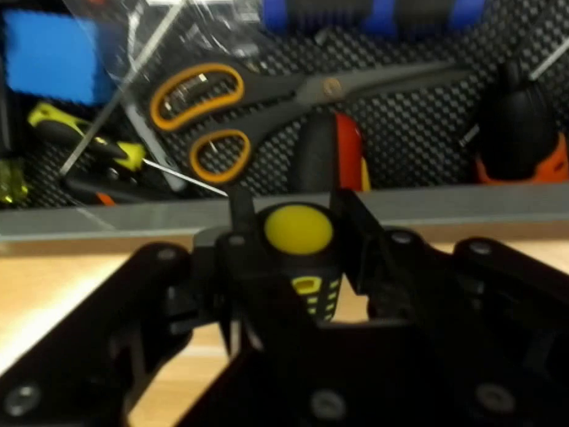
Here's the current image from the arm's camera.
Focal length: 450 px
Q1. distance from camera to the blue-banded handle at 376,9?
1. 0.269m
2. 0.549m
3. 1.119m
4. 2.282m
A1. 1. 0.269m

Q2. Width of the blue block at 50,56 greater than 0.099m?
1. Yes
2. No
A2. 2. No

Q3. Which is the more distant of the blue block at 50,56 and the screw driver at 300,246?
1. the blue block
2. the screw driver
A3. 1. the blue block

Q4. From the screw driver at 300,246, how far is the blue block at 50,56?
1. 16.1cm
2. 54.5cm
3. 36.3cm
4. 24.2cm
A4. 4. 24.2cm

